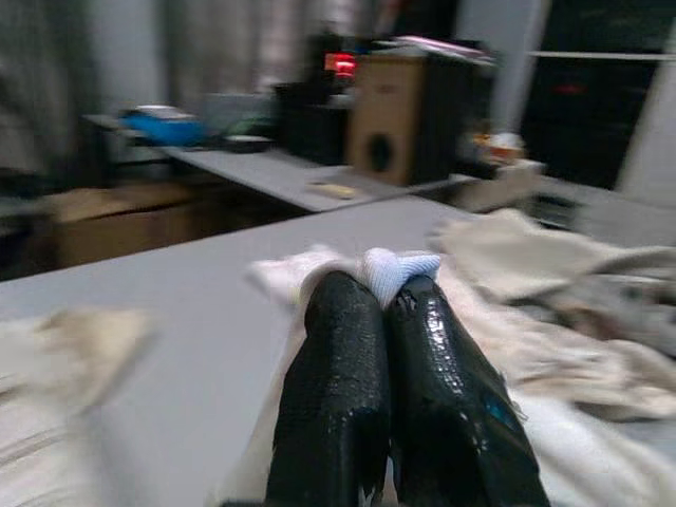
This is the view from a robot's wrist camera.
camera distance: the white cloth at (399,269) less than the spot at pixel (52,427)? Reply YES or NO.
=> YES.
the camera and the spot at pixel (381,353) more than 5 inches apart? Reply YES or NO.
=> NO.
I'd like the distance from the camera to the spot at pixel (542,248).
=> It's about 612 millimetres away.
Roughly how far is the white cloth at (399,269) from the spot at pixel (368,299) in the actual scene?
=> Best guess: 12 millimetres.
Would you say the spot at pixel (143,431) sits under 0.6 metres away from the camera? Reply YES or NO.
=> YES.
